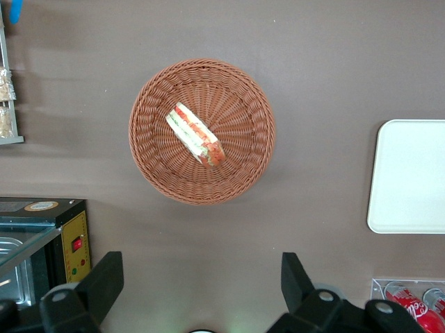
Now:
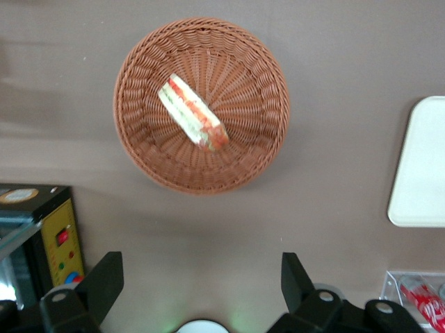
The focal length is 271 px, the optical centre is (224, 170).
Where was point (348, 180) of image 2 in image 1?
[330, 192]
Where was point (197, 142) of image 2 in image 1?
[199, 155]
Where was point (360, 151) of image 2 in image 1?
[338, 166]
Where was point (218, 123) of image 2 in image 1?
[216, 140]
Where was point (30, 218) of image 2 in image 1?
[53, 223]
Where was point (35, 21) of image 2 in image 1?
[68, 62]
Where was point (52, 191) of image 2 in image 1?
[70, 202]
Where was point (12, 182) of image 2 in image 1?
[35, 197]
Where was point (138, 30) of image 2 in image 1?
[150, 68]
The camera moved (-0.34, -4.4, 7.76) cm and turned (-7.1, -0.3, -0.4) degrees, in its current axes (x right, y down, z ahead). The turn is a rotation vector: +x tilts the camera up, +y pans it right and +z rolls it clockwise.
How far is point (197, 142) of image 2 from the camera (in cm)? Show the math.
Match in image 1: (199, 155)
Lens distortion: small
Corrected for the turn = (199, 155) rotated by (7.1, 0.3, 0.4) degrees = (200, 121)
Disparity in y = 121 - 142 = -21 px
Pixels from centre = 121 - 170 = -49 px
Depth = (focal length × move down - pixels from centre × move ahead) / disparity = (271 × (-4.4) - (-49) × 7.76) / (-21) = (-1192.4 - (-380.24)) / (-21) = -812.16 / (-21) = 38.7 cm
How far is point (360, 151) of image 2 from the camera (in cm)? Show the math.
Match in image 1: (338, 166)
Lens distortion: small
Corrected for the turn = (338, 166) rotated by (7.1, 0.3, 0.4) degrees = (341, 133)
Disparity in x = 341 - 360 = -19 px
Pixels from centre = 341 - 224 = 117 px
Depth = (focal length × move right - pixels from centre × move ahead) / disparity = (271 × (-0.34) - 117 × 7.76) / (-19) = (-92.14 - 907.92) / (-19) = -1000.06 / (-19) = 52.6 cm
